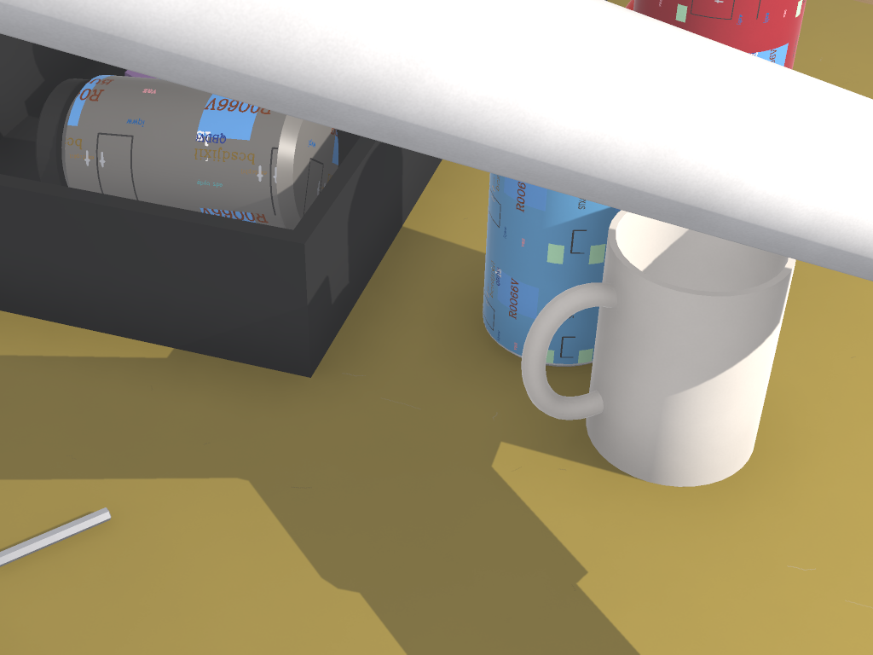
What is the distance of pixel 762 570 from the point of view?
20.82 inches

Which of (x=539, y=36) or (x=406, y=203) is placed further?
(x=406, y=203)

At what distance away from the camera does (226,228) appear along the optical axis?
1.905 ft

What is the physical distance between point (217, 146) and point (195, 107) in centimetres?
2.5

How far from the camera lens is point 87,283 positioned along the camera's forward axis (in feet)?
2.051

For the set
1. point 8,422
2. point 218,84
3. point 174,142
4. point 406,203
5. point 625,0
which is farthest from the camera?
point 625,0

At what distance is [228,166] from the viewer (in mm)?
636

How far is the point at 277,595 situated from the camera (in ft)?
1.683

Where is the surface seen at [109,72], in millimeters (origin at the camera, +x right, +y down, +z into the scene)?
(-210, -164, 852)

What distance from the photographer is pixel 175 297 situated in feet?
2.012

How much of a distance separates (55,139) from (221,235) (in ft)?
0.445

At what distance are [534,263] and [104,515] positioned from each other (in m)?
0.214

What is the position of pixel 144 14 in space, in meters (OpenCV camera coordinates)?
(-0.063, -0.068, 0.286)

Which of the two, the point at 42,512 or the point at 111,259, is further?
the point at 111,259

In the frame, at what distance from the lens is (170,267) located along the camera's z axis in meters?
0.603

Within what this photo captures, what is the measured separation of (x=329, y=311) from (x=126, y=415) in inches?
4.13

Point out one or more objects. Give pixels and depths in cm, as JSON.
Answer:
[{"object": "jar", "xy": [183, 149], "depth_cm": 64.1}]

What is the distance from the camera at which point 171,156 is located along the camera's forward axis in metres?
0.643
